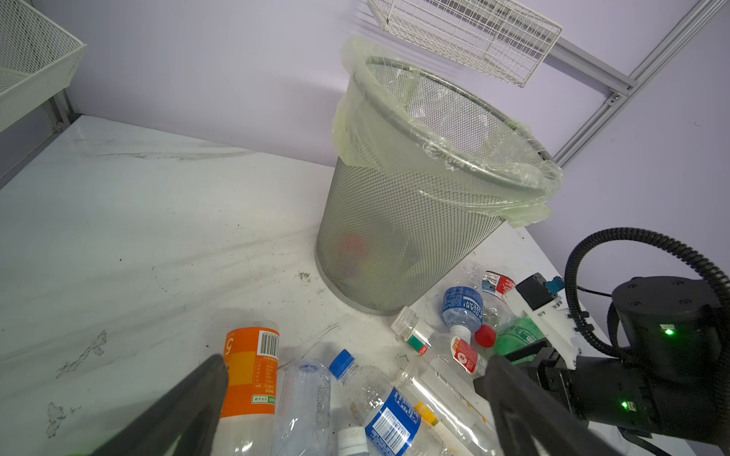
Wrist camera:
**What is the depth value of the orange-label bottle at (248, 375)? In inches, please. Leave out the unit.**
10.1

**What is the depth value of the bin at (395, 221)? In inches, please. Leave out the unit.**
11.7

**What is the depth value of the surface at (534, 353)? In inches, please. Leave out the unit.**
13.1

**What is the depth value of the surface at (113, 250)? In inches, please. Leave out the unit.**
13.6

